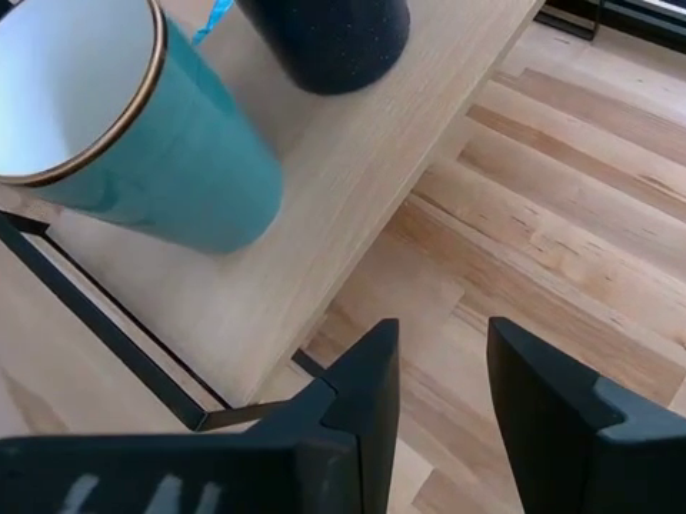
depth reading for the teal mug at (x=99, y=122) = 163 mm
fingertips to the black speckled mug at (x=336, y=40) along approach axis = 170 mm
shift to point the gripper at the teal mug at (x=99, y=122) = Left: 119 mm, up: 44 mm
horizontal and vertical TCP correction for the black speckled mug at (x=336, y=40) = Left: 47 mm, up: 78 mm
